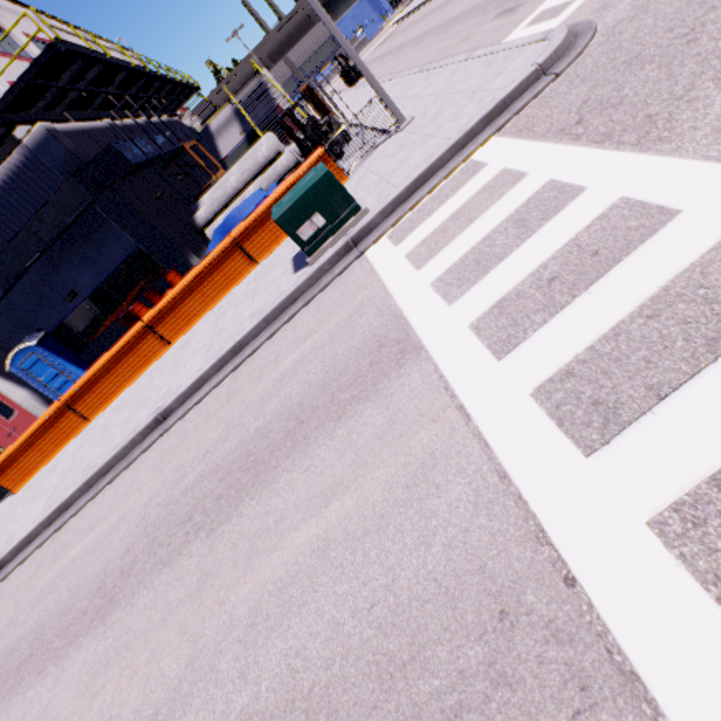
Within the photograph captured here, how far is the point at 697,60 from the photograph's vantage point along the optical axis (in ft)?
18.5

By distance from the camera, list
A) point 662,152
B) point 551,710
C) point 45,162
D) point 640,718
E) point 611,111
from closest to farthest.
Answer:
point 640,718, point 551,710, point 662,152, point 611,111, point 45,162

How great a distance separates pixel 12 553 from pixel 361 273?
940 cm

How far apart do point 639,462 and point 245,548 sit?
150 inches

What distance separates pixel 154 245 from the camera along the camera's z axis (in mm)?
20865

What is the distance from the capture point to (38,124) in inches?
730

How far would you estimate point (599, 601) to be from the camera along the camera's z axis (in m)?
2.66

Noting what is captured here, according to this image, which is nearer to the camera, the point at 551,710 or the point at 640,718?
the point at 640,718

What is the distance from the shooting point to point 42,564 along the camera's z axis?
9834 mm

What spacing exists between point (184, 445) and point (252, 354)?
1972mm

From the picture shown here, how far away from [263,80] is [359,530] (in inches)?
1687

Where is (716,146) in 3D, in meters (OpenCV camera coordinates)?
(3.04, -1.83, 4.41)

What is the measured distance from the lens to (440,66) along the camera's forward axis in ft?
50.3

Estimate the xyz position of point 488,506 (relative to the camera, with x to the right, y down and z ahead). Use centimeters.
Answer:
(86, 97, 354)

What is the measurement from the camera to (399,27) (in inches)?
1941

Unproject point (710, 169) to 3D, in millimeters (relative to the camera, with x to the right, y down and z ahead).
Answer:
(2885, -1581, 4271)

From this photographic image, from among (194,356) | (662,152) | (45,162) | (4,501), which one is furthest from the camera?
(45,162)

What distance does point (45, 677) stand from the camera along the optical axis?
6520 millimetres

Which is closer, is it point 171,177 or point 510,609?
point 510,609

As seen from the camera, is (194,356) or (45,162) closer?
(194,356)

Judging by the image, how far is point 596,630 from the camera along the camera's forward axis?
102 inches

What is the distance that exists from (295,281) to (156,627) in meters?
6.14

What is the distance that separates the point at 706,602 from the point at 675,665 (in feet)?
1.00
